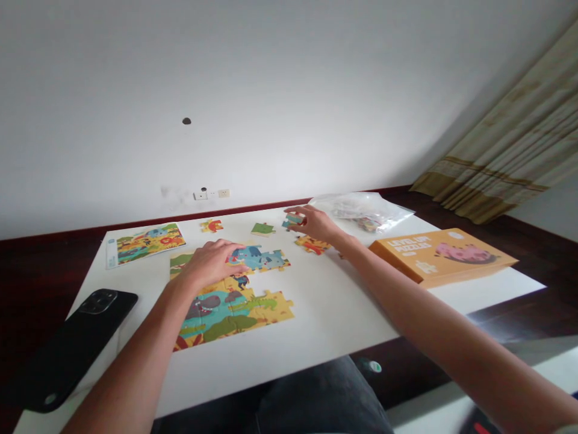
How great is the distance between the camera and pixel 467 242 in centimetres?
50.9

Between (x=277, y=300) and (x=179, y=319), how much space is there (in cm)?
17.5

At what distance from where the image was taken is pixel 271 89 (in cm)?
117.4

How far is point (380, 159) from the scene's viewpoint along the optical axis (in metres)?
1.876

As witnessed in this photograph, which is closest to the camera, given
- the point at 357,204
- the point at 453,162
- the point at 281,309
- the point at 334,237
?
the point at 281,309

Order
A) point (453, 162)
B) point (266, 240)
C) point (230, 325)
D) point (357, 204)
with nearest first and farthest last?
point (230, 325)
point (266, 240)
point (357, 204)
point (453, 162)

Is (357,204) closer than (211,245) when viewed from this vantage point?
No

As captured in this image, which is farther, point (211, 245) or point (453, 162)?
point (453, 162)

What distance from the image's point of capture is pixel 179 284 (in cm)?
26.7

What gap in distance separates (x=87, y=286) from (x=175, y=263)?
17.5 cm

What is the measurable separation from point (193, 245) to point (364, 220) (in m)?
0.489

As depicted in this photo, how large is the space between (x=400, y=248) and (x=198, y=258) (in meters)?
0.416

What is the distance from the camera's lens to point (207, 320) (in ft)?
0.978

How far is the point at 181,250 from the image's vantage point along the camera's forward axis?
409 mm

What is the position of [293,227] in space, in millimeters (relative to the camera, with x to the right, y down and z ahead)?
(7, 35, 502)

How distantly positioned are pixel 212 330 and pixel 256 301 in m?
0.093

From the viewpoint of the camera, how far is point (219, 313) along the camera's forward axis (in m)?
0.311

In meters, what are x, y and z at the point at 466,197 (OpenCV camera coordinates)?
(1.456, -0.214, 1.960)

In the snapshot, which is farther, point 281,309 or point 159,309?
point 281,309

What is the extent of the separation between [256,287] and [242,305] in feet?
0.163

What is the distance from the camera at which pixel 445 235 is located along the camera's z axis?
1.719ft

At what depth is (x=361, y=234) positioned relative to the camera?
0.569 m

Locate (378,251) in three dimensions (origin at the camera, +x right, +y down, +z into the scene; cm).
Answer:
(18.6, 9.8, 45.7)
